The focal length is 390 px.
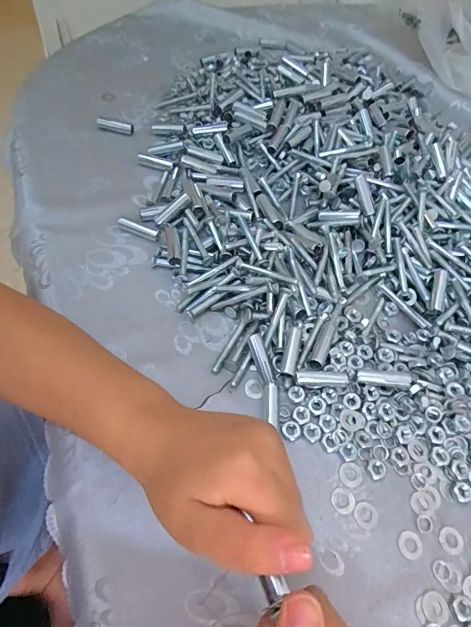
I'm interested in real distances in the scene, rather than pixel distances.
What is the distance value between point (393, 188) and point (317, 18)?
1.506 ft

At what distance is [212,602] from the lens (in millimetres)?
228

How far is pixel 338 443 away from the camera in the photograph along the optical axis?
0.28 m

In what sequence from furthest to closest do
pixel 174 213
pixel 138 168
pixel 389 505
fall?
pixel 138 168 → pixel 174 213 → pixel 389 505

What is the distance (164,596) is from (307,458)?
12.2 centimetres

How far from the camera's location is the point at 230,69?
49.7cm

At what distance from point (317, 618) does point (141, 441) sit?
114 mm

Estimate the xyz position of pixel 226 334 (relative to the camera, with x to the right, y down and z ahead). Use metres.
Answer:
(-0.007, 0.018, 0.321)

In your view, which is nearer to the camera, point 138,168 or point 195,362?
point 195,362

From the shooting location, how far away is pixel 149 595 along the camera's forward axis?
0.23m

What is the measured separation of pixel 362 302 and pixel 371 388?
87 millimetres

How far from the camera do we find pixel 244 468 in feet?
0.58

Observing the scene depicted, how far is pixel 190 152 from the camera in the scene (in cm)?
41.3

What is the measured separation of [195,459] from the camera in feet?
0.62

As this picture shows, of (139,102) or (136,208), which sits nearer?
(136,208)

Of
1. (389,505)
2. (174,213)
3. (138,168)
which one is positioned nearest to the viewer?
(389,505)

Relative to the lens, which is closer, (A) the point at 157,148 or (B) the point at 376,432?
(B) the point at 376,432

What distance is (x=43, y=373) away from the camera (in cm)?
23.9

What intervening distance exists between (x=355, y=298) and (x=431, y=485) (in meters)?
0.16

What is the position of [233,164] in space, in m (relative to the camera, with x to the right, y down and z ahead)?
(-0.003, -0.163, 0.424)

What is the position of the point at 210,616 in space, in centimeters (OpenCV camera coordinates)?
(-1.5, 17.6, 22.5)

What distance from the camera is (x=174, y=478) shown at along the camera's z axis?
0.19 metres

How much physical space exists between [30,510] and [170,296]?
281mm
